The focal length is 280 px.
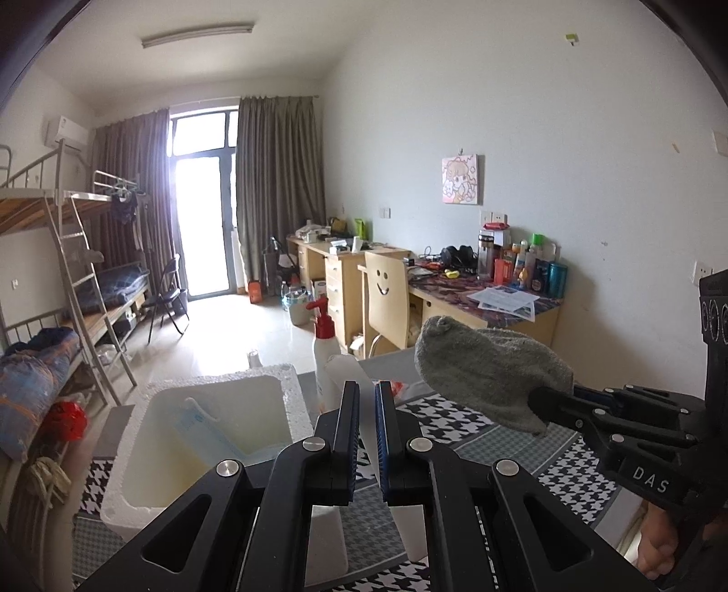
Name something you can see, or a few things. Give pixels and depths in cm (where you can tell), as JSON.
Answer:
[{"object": "grey sock", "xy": [487, 369], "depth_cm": 15.2}, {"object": "white spray bottle", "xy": [324, 346], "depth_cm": 37.0}, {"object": "white foam box", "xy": [291, 410], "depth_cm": 21.6}, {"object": "houndstooth tablecloth", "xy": [460, 419], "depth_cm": 41.7}, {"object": "wooden desk", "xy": [537, 332]}]

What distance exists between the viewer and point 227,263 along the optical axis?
3.434 metres

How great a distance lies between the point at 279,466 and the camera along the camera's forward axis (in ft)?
0.225

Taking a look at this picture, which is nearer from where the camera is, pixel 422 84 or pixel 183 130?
pixel 422 84

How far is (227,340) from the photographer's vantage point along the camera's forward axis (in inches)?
90.95

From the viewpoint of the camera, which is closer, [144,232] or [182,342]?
[182,342]

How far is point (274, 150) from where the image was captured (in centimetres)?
306.3

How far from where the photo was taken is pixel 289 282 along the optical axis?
303.4 centimetres

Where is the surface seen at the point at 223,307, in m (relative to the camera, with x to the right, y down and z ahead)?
(-1.745, -0.122, 3.113)

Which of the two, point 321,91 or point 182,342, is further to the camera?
point 321,91

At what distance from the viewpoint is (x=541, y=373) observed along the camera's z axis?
0.471 ft

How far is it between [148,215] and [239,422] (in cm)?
363.5

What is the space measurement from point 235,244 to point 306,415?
3.761 metres

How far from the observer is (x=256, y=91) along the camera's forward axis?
261.0 centimetres

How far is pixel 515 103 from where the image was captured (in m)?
0.939

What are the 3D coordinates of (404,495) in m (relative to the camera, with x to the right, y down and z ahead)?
(0.011, 0.050, 0.067)

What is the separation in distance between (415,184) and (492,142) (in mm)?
742

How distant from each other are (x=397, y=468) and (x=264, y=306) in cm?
326.9
